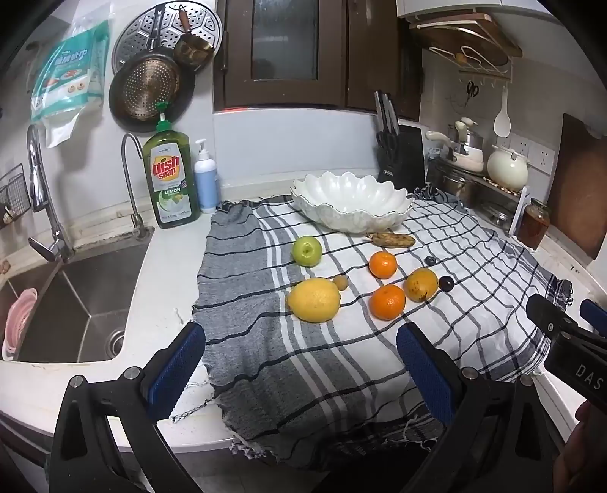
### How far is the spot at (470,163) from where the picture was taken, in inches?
22.9in

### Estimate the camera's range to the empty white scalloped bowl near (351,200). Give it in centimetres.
59.9cm

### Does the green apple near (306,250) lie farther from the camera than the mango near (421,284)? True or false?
True

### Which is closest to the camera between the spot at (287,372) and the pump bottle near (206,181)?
The spot at (287,372)

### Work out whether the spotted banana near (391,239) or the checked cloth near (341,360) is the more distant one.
The spotted banana

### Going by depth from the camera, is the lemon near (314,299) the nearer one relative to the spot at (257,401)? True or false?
False

